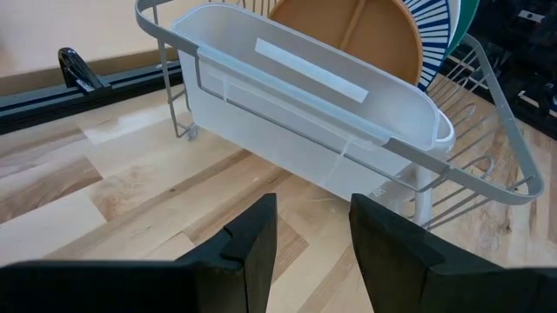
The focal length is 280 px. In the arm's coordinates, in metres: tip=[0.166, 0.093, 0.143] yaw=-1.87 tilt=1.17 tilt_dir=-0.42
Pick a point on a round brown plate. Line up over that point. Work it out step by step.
Round brown plate: pixel (368, 27)
Where the gripper would land: below the picture
Offset right in the picture ~ 0.078 m
Offset up in the picture ~ 0.230 m
Picture right, in the arm's axes = (cos(yaw), sin(yaw)) = (cos(-1.87), sin(-1.87)) = (-0.295, -0.956)
Picture up, in the arm's axes = (-sin(yaw), cos(yaw)) = (0.956, -0.295)
Move = offset right * picture right + offset up * picture up = 0.078 * (-0.295, -0.956) + 0.230 * (0.956, -0.295) = (0.197, -0.142) m
Target = tip + move = (0.166, 0.093) + (0.197, -0.142) = (0.363, -0.049) m
Length of the move = sqrt(0.197**2 + (-0.142)**2) = 0.243 m
Lined up already (within 0.02 m)? 0.243 >= 0.02, so no
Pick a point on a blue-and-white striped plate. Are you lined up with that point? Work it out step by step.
Blue-and-white striped plate: pixel (430, 20)
Where the gripper would land: below the picture
Offset right in the picture ~ 0.159 m
Offset up in the picture ~ 0.275 m
Picture right, in the arm's axes = (cos(yaw), sin(yaw)) = (cos(-1.87), sin(-1.87)) = (-0.295, -0.956)
Picture up, in the arm's axes = (-sin(yaw), cos(yaw)) = (0.956, -0.295)
Move = offset right * picture right + offset up * picture up = 0.159 * (-0.295, -0.956) + 0.275 * (0.956, -0.295) = (0.216, -0.233) m
Target = tip + move = (0.166, 0.093) + (0.216, -0.233) = (0.382, -0.140) m
Length of the move = sqrt(0.216**2 + (-0.233)**2) = 0.318 m
Lined up (within 0.02 m)? 0.318 >= 0.02, so no
